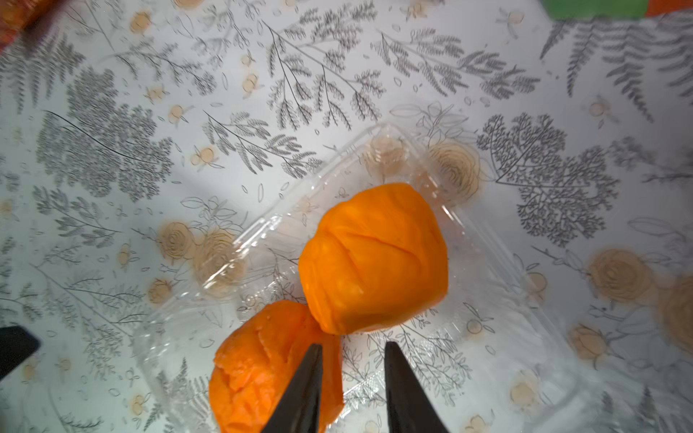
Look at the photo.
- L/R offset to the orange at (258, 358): Left 0.043 metres.
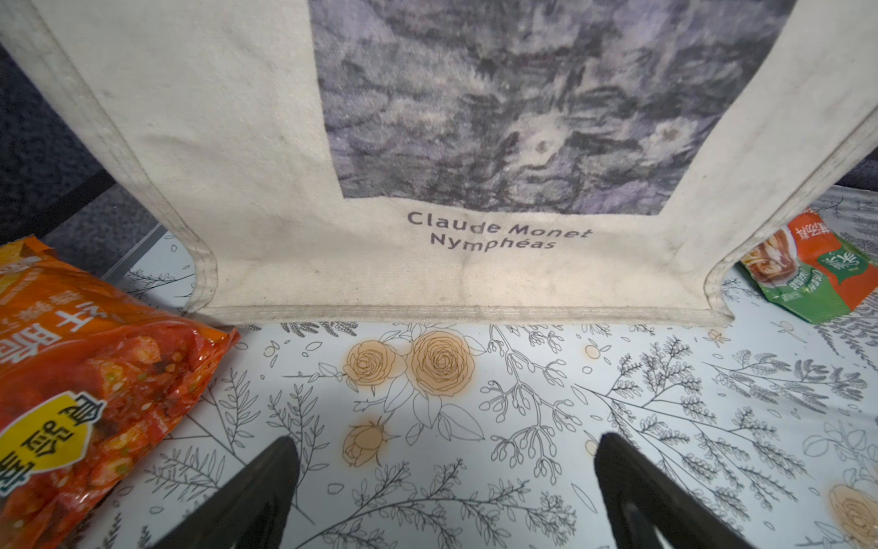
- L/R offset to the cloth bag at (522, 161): Right 0.034 metres.
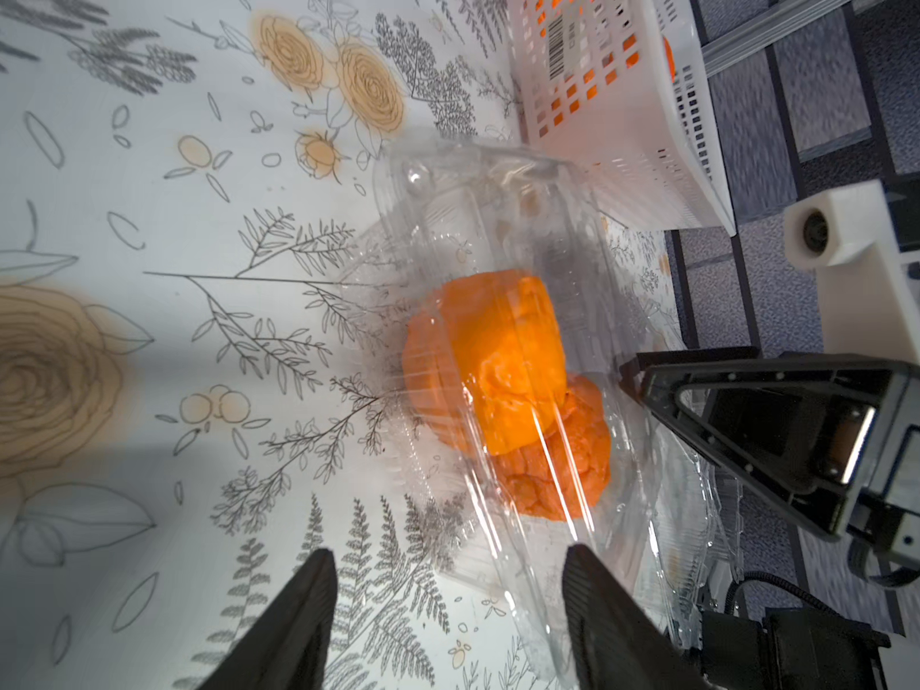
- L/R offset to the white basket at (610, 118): Right 0.099 metres.
